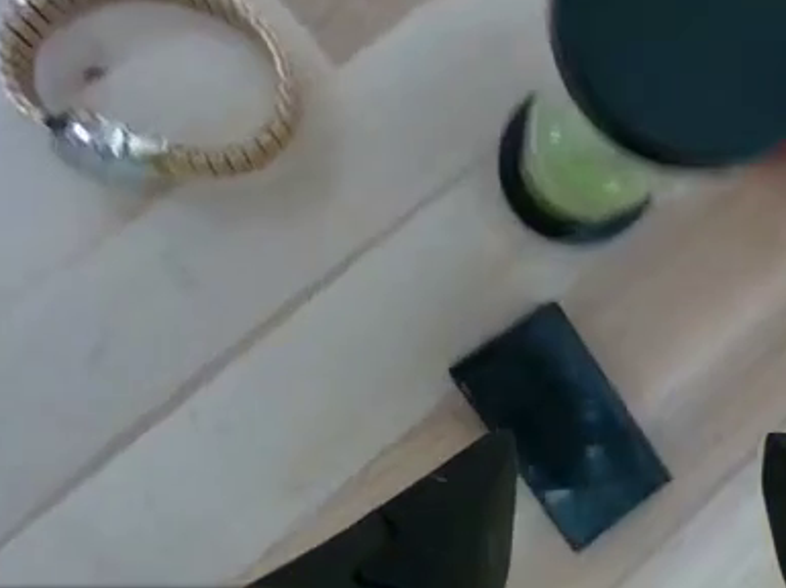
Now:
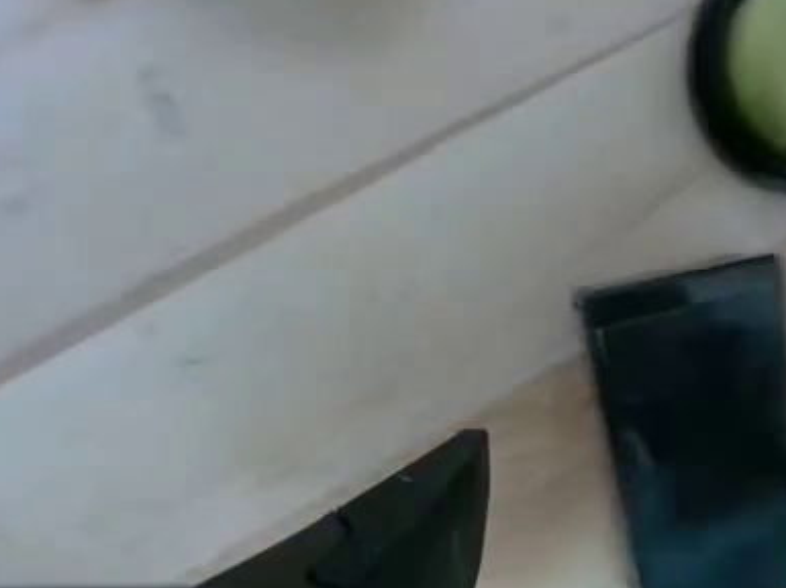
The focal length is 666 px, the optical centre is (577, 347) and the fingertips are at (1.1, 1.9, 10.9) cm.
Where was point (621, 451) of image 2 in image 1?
[510, 443]
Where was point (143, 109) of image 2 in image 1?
[168, 278]
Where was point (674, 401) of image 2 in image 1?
[528, 398]
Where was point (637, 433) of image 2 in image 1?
[512, 430]
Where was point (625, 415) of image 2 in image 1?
[501, 423]
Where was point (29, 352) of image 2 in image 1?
[119, 440]
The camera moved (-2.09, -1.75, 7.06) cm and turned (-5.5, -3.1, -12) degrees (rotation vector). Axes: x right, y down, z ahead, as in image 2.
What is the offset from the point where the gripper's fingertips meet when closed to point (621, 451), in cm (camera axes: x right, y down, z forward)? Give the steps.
In image 1: (510, 443)
Lens distortion: small
Without the rotation = (510, 443) rotated by (5.5, 3.1, 12) degrees = (535, 367)
Parallax in x = 535 − 621 = -86 px
Pixels from centre = 535 − 577 = -42 px
Depth = (focal length × move right − pixels from centre × move ahead) / parallax = (666 × (-2.09) − (-42) × 7.06) / (-86) = (-1391.94 − (-296.52)) / (-86) = -1095.42 / (-86) = 12.7 cm
Right of the camera = (x − centre x) × depth / focal length = (621 − 577) × 12.7 / 666 = 0.8 cm
Down from the camera = (y − centre y) × depth / focal length = (451 − 347) × 12.7 / 666 = 2.0 cm
Offset = (right, down, depth) − fingertips = (0.8, 2.0, 12.7) − (1.1, 1.9, 10.9) = (-0.3, 0.1, 1.8) cm
Would closing now pinch that exact spot? no
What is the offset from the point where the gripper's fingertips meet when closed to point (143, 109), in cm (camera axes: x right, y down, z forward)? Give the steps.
In image 1: (168, 278)
Lens distortion: small
Without the rotation = (168, 278) rotated by (5.5, 3.1, 12) degrees = (238, 136)
Parallax in x = 238 − 143 = 95 px
Pixels from centre = 238 − 577 = -339 px
Depth = (focal length × move right − pixels from centre × move ahead) / parallax = (666 × (-2.09) − (-339) × 7.06) / 95 = (-1391.94 − (-2393.34)) / 95 = 1001.4 / 95 = 10.5 cm
Right of the camera = (x − centre x) × depth / focal length = (143 − 577) × 10.5 / 666 = -6.8 cm
Down from the camera = (y − centre y) × depth / focal length = (109 − 347) × 10.5 / 666 = -3.8 cm
Offset = (right, down, depth) − fingertips = (-6.8, -3.8, 10.5) − (1.1, 1.9, 10.9) = (-7.9, -5.7, -0.4) cm
Would closing now pinch that exact spot? no
